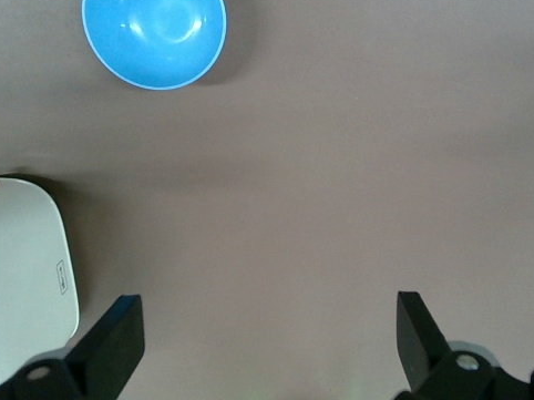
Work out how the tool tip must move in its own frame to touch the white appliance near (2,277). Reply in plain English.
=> The fingertips will meet the white appliance near (2,277) after a gripper-frame move of 273mm to the left, 91mm down and 234mm forward.
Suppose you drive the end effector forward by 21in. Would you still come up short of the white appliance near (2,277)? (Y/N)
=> N.
